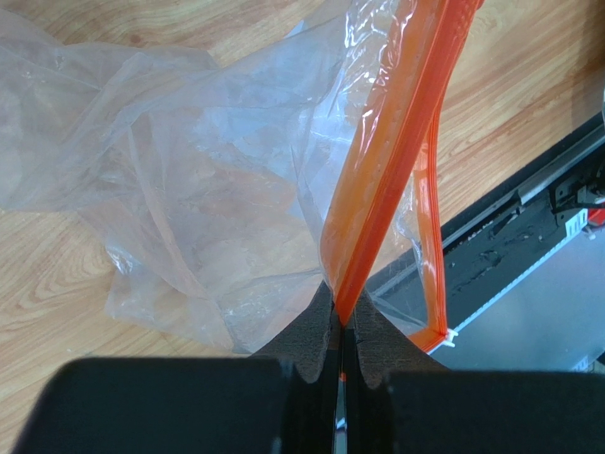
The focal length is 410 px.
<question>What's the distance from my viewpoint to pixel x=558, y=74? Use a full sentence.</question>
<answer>From the viewpoint of this photo, pixel x=558, y=74 is 0.423 m away.</answer>
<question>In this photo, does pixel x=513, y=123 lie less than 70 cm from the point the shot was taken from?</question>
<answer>Yes</answer>
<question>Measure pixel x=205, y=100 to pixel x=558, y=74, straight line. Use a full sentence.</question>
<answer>From pixel x=205, y=100 to pixel x=558, y=74 it is 0.381 m.</answer>
